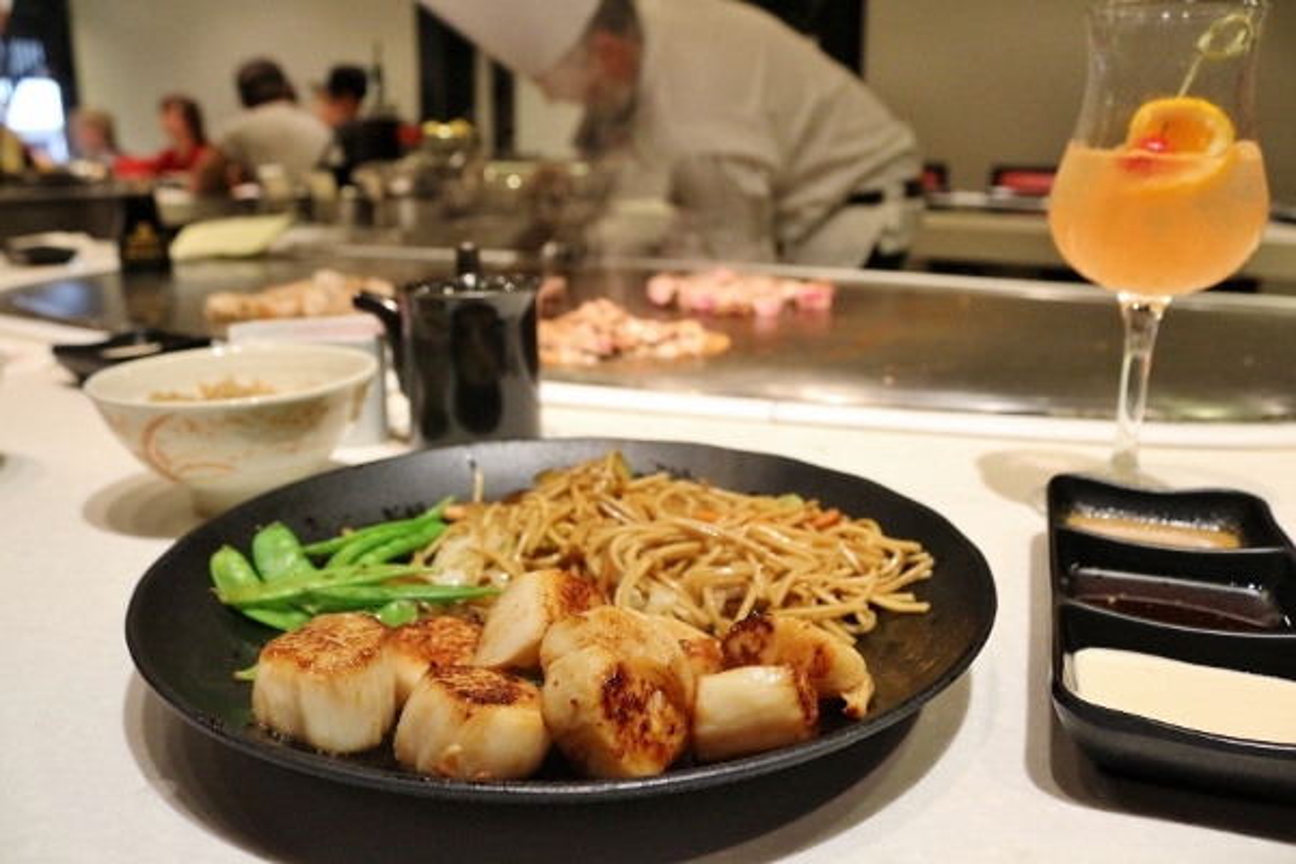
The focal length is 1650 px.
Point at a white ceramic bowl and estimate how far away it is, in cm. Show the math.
Position in the image: (234, 413)
Edge pixels: (109, 424), (363, 402)
Size in pixels = √((363 - 109)² + (424 - 402)²) = 255 px
Physical size ≈ 9.8 cm
Depth = focal length · physical size / size in pixels = 1650 · 9.8 / 255 = 63.4 cm
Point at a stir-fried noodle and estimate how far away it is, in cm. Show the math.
Position in the image: (690, 547)
Edge pixels: (456, 521), (927, 577)
Size in pixels = √((927 - 456)² + (577 - 521)²) = 474 px
Physical size ≈ 16.4 cm
Depth = focal length · physical size / size in pixels = 1650 · 16.4 / 474 = 57.1 cm
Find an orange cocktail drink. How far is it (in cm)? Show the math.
Position in the image: (1161, 204)
Edge pixels: (1055, 238), (1262, 171)
Size in pixels = √((1262 - 1055)² + (238 - 171)²) = 218 px
Physical size ≈ 8.2 cm
Depth = focal length · physical size / size in pixels = 1650 · 8.2 / 218 = 62.1 cm
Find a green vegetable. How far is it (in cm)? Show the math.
Position in the image: (340, 573)
Edge pixels: (212, 582), (493, 588)
Size in pixels = √((493 - 212)² + (588 - 582)²) = 281 px
Physical size ≈ 9.4 cm
Depth = focal length · physical size / size in pixels = 1650 · 9.4 / 281 = 55.2 cm
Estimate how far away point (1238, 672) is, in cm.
48.7
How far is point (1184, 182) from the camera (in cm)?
60.6
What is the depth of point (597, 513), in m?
0.597
